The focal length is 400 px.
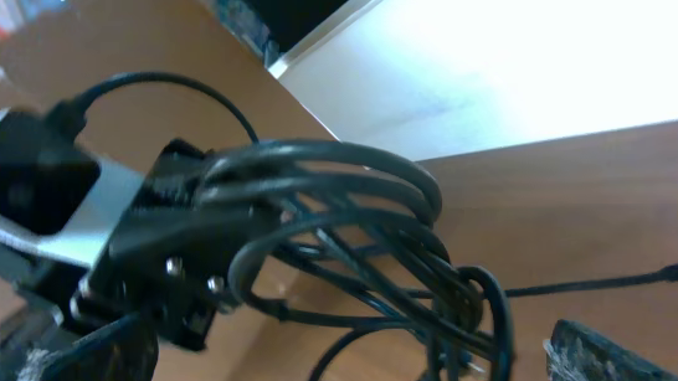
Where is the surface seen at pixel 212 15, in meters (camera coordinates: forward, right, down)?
(1.008, -0.309, -0.432)

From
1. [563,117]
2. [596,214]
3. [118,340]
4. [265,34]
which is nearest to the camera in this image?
[118,340]

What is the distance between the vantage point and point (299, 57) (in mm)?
970

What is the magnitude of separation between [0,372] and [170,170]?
17.2cm

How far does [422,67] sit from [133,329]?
0.737 meters

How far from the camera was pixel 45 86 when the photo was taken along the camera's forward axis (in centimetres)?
82.8

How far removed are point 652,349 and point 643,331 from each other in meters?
0.019

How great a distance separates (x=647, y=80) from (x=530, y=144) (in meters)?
0.225

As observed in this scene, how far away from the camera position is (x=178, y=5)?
968 millimetres

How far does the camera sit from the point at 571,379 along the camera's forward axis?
0.084 metres

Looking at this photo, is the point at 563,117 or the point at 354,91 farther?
the point at 354,91

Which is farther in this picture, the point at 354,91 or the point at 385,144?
the point at 385,144

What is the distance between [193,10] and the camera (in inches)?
38.72

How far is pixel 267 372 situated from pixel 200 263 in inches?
30.09

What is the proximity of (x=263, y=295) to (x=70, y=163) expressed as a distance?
882 millimetres

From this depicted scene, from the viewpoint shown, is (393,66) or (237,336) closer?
(393,66)

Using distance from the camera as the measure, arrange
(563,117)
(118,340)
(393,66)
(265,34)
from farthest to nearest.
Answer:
(265,34)
(393,66)
(563,117)
(118,340)

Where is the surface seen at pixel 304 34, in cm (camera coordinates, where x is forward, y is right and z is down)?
(99.6, -8.3, -38.4)

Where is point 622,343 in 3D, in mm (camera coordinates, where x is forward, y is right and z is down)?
(405, 297, 160)

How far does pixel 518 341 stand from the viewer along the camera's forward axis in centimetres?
49.1

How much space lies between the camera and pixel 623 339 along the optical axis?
406 mm

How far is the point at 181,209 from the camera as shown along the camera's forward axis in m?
0.169

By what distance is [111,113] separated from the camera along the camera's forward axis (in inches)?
34.87
